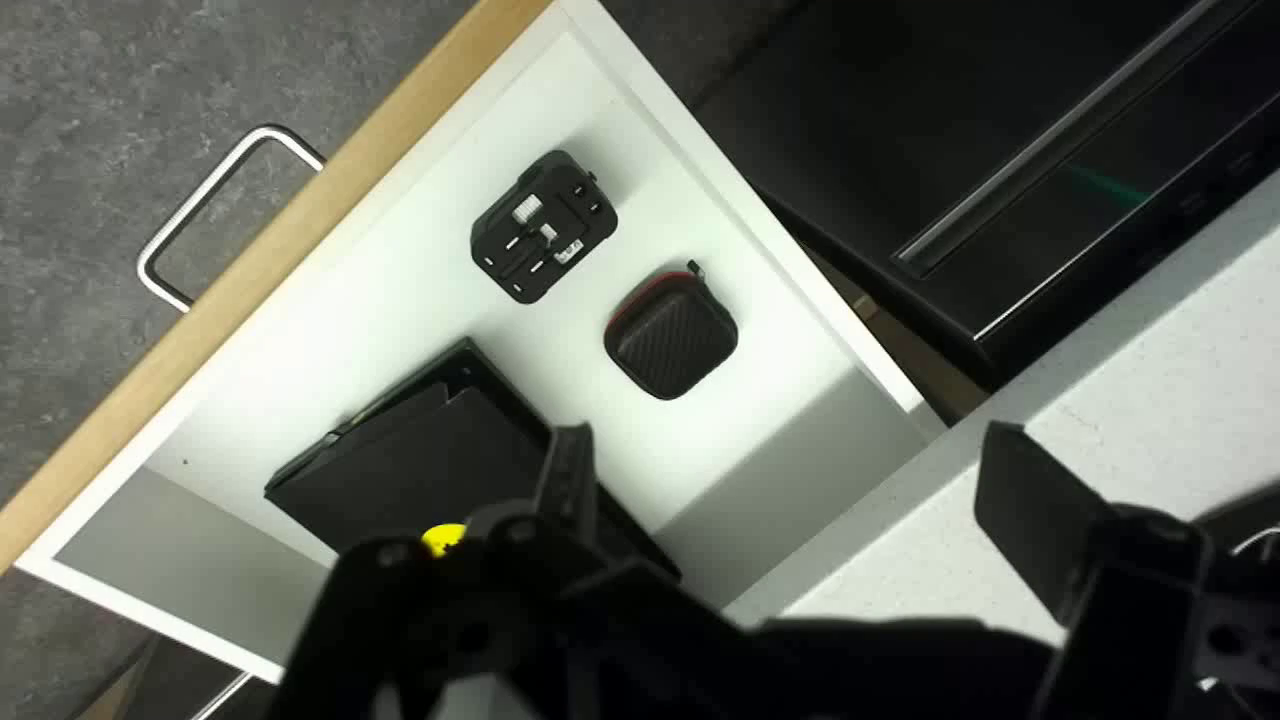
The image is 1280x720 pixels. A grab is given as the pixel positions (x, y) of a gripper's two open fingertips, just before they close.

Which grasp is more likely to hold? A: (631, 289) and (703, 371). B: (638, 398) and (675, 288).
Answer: A

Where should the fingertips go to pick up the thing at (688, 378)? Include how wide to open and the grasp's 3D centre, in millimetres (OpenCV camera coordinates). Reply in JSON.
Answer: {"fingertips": [[617, 377], [722, 284]], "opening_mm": 90, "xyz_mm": [16, -19, 468]}

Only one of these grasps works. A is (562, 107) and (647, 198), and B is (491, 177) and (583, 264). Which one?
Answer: B

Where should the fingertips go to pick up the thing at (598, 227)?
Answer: [[492, 176], [584, 263]]

